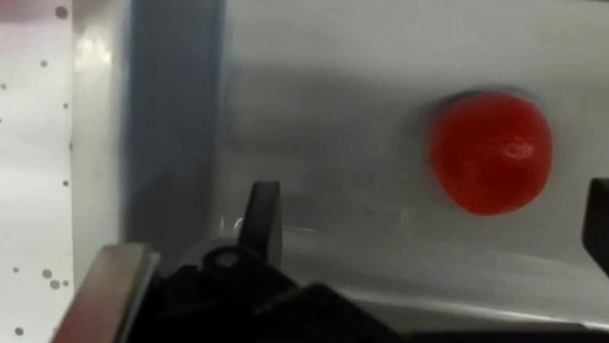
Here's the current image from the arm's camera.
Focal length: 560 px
Operator: Figure out whether the point at (407,84) or the gray sink located at (173,60) is nearer the camera.
Robot: the gray sink located at (173,60)
Operator: What's the spatial distance between the gray sink located at (173,60) and the point at (594,51)?
Robot: 14.2 centimetres
Operator: camera to the point at (594,51) distance pls
Robot: 18.9 centimetres
Operator: How far is the point at (349,57) from where the picture was taken?
Robot: 20.1 centimetres
Operator: Tell me the distance between the point at (349,57) and the point at (179,181).
Robot: 7.3 centimetres
Operator: Find the distance between the point at (507,169) and the camera.
Robot: 18.6 centimetres
Operator: Depth of the point at (179,181) from the viewer?
Robot: 19.4 centimetres
